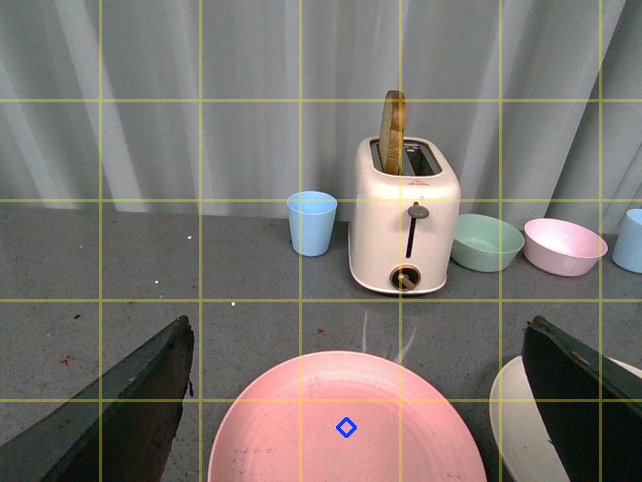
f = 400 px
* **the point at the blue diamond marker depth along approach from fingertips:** 6.7 in
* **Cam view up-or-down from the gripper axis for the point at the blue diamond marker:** Down
